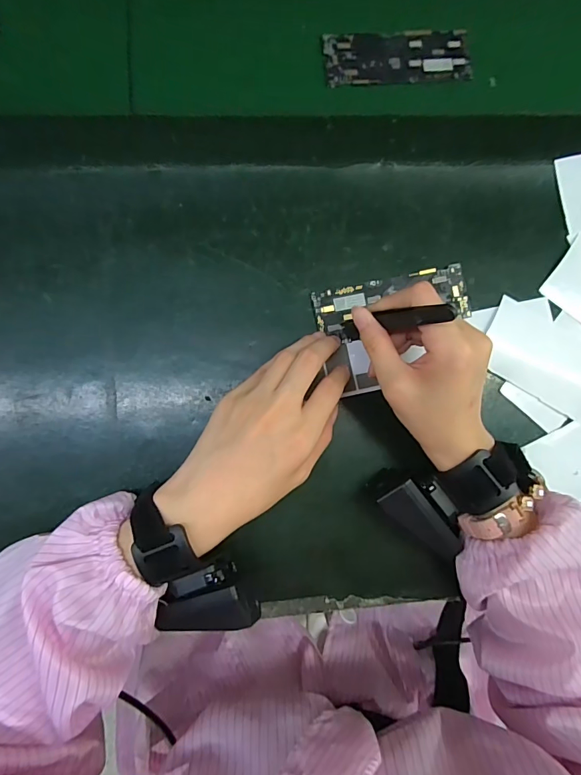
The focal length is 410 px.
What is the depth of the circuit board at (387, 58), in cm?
34.1
